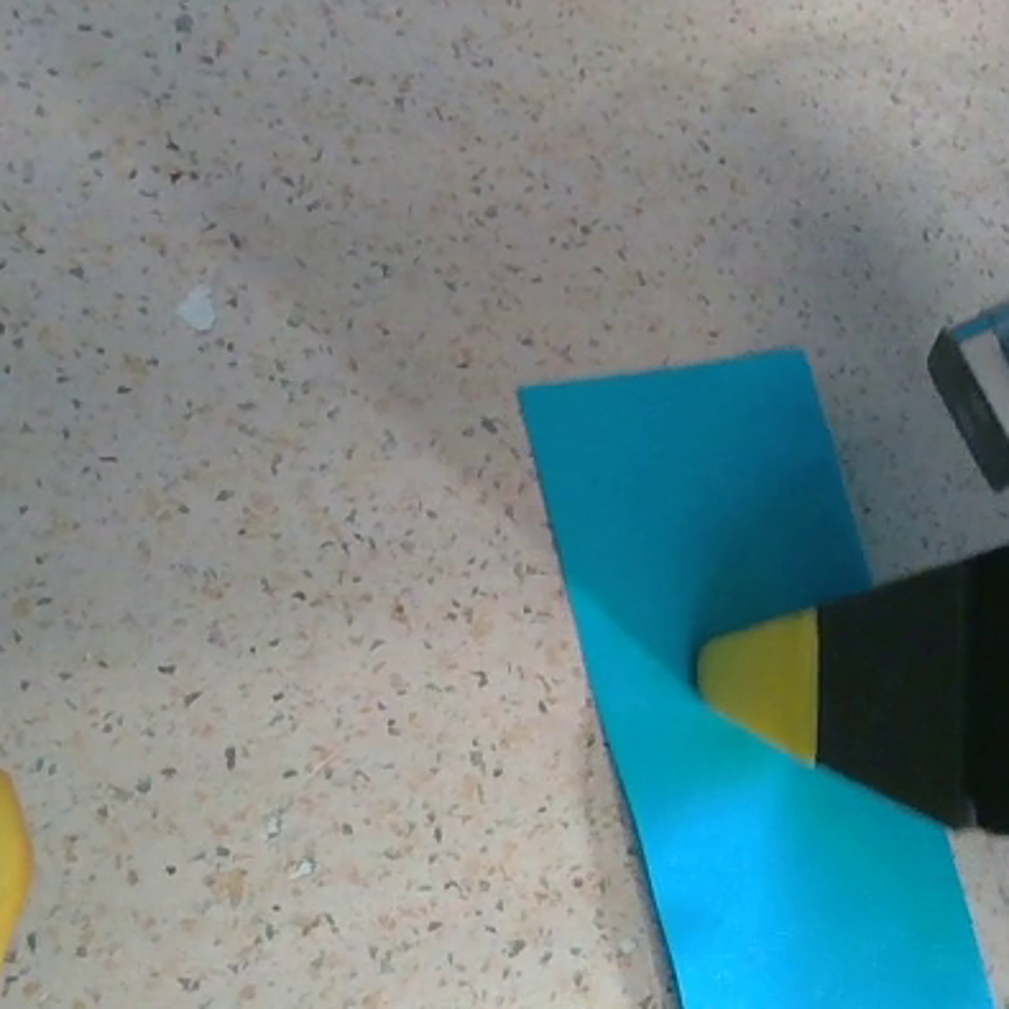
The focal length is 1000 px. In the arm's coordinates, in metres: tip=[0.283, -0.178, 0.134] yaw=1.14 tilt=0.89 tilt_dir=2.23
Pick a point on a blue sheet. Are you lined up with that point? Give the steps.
Blue sheet: at (813, 913)
Where the gripper would land if lowered straight down: (208, 790)
Gap right in the picture ≈ 0.159 m
Gap up in the picture ≈ -0.032 m
Picture right, in the arm's axes = (cos(yaw), sin(yaw)) = (cos(1.14), sin(1.14)) = (0.418, 0.909)
Picture up, in the arm's axes = (-sin(yaw), cos(yaw)) = (-0.909, 0.418)
Move = gap right × picture right + gap up × picture up = 0.159 × (0.418, 0.909) + (-0.032) × (-0.909, 0.418) = (0.096, 0.131) m
Goal = tip + move = (0.283, -0.178) + (0.096, 0.131) = (0.379, -0.047) m
Distance to move = √(0.096² + 0.131²) = 0.162 m
Lined up (within 0.02 m)? 0.162 ≥ 0.02, so no
